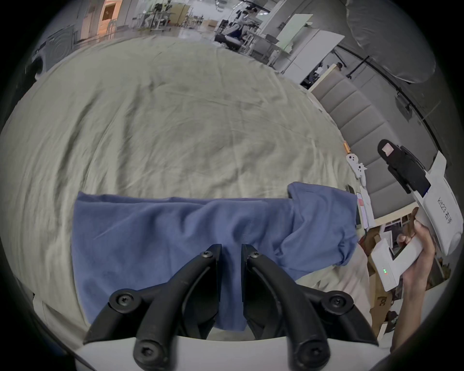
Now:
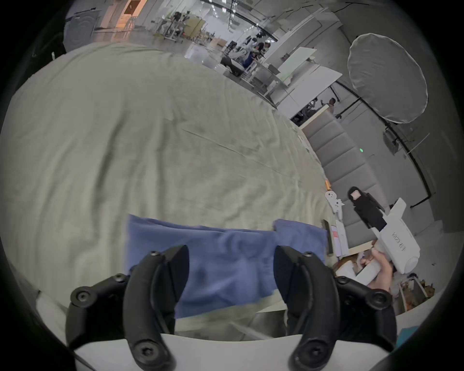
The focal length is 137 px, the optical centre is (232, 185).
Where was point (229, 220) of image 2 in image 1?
[221, 187]
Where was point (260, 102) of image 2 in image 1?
[260, 65]
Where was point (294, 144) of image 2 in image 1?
[305, 104]
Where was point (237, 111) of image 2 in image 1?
[231, 71]
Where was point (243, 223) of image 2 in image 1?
[243, 189]
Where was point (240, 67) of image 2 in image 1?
[236, 42]
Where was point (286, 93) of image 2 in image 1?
[290, 61]
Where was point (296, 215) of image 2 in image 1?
[317, 178]
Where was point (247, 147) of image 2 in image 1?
[246, 102]
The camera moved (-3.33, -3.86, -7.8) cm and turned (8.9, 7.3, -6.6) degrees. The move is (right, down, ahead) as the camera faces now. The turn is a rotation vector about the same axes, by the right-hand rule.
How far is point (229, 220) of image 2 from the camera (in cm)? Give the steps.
In image 1: (221, 187)
Lens distortion: small
With the camera's turn undone = (221, 187) rotated by (-8.9, -7.3, 6.6) degrees = (201, 206)
Disparity in x = 201 − 229 = -28 px
Pixels from centre = 201 − 232 = -31 px
Depth = (focal length × move right − pixels from centre × move ahead) ÷ disparity = (137 × (-3.33) − (-31) × (-7.8)) ÷ (-28) = (-456.21 − 241.8) ÷ (-28) = -698.01 ÷ (-28) = 24.9 cm
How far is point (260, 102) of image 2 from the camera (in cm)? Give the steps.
In image 1: (260, 65)
Lens distortion: too large to triangulate
Estimated depth ≈ 81.7 cm
